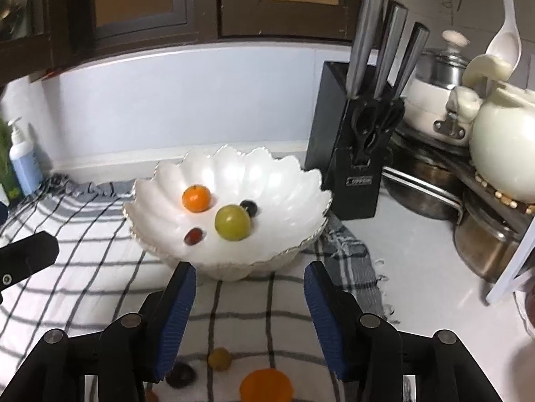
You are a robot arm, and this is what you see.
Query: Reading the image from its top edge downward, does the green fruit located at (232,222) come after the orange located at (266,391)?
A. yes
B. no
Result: B.
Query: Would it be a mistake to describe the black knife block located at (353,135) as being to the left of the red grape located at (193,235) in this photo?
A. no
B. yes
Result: B.
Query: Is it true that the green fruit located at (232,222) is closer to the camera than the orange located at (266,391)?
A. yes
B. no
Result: B.
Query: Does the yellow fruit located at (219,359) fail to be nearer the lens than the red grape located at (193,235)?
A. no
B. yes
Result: A.
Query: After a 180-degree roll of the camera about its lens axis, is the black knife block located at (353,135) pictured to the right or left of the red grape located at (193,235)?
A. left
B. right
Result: A.
